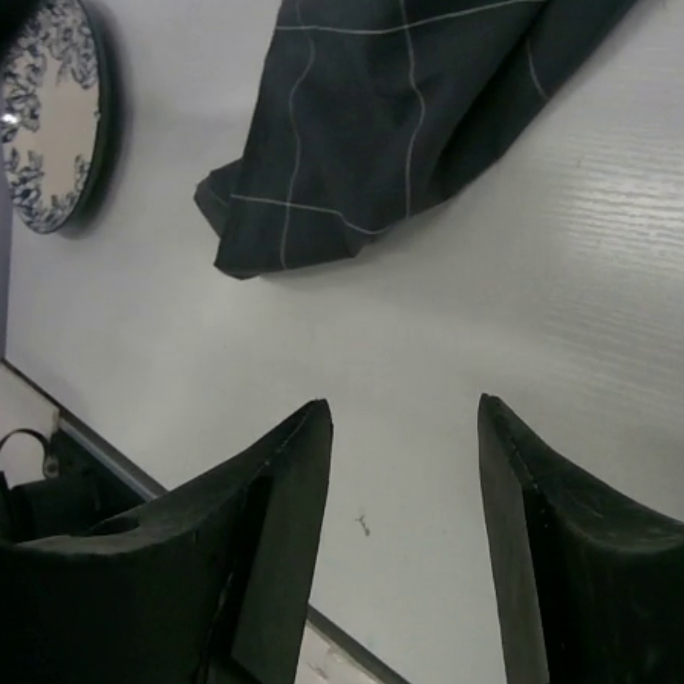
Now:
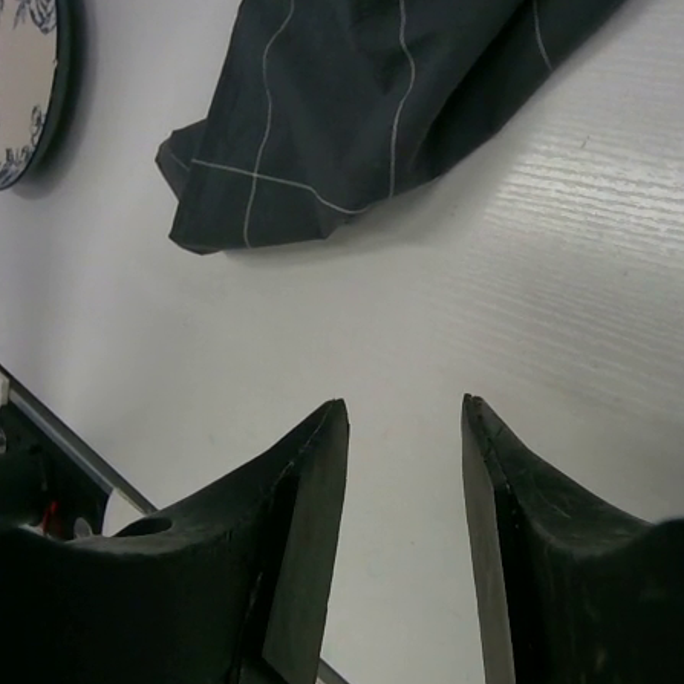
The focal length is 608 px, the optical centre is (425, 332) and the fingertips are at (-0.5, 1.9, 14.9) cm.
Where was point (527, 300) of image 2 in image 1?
[535, 303]
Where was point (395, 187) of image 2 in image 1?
[411, 209]
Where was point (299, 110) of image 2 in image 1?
[324, 147]
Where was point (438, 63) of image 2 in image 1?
[444, 99]
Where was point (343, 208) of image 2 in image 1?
[366, 230]
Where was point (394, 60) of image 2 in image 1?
[405, 98]
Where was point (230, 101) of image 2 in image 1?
[261, 141]
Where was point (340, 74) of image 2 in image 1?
[358, 113]
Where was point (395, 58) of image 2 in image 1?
[406, 97]
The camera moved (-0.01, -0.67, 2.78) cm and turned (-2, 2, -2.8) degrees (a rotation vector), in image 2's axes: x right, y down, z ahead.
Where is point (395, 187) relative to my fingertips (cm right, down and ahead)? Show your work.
In image 1: (411, 209)
Lens distortion: small
With the camera's turn undone = (411, 209) rotated by (2, -2, 2.8) degrees = (396, 186)
Parallax in x = 396 - 395 = 1 px, too small to triangulate
Estimated depth ≈ 25.0 cm
Right of the camera = (x - centre x) * depth / focal length = (395 - 425) * 25.0 / 608 = -1.2 cm
Down from the camera = (y - centre y) * depth / focal length = (187 - 332) * 25.0 / 608 = -6.0 cm
Offset = (right, down, depth) - fingertips = (-1.2, -6.0, 25.0) - (-0.5, 1.9, 14.9) = (-0.7, -7.9, 10.1) cm
If I closed now, would that point be between the fingertips? no
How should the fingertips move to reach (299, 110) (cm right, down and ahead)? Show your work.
In image 1: (324, 147)
Lens distortion: small
With the camera's turn undone = (324, 147) rotated by (2, -2, 2.8) degrees = (311, 117)
Parallax in x = 311 - 299 = 12 px
Pixels from centre = 311 - 425 = -114 px
Depth = (focal length * move right - pixels from centre * move ahead) / parallax = (608 * (-0.01) - (-114) * 2.78) / 12 = (-6.08 - (-316.92)) / 12 = 310.84 / 12 = 25.9 cm
Right of the camera = (x - centre x) * depth / focal length = (299 - 425) * 25.9 / 608 = -5.4 cm
Down from the camera = (y - centre y) * depth / focal length = (110 - 332) * 25.9 / 608 = -9.5 cm
Offset = (right, down, depth) - fingertips = (-5.4, -9.5, 25.9) - (-0.5, 1.9, 14.9) = (-4.9, -11.4, 11.0) cm
If I closed now, would that point be between the fingertips? no
